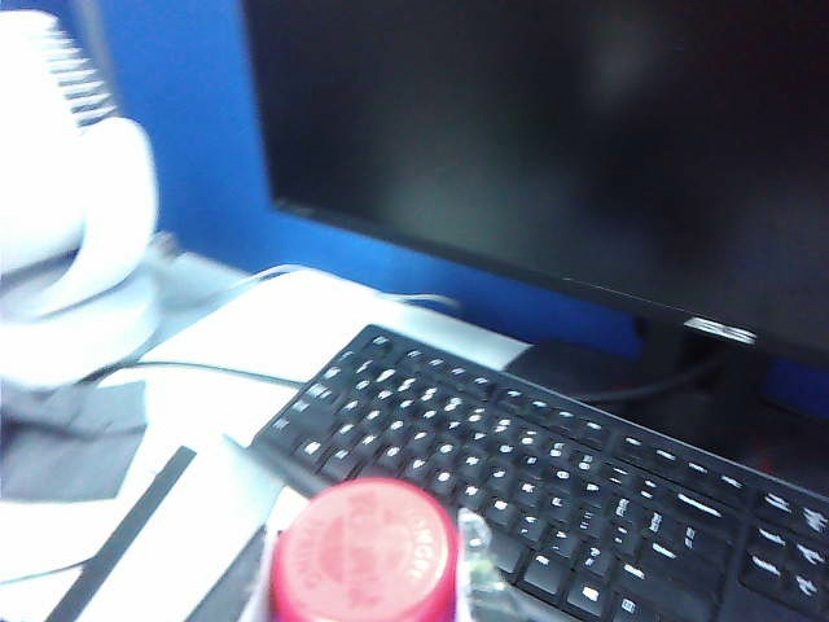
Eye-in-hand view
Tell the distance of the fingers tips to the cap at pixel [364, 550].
My estimate: 1.0 centimetres.
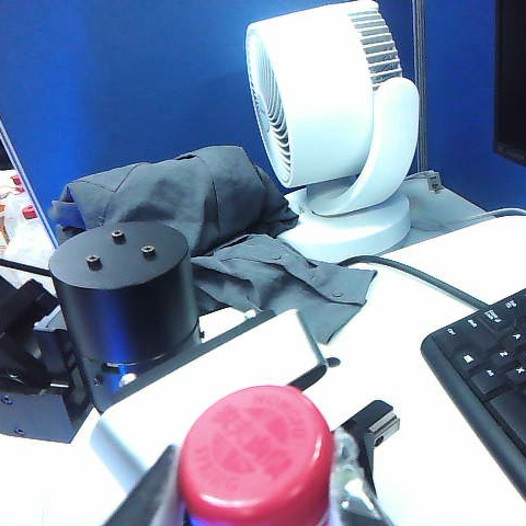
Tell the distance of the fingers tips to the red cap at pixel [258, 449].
My estimate: 0.6 centimetres.
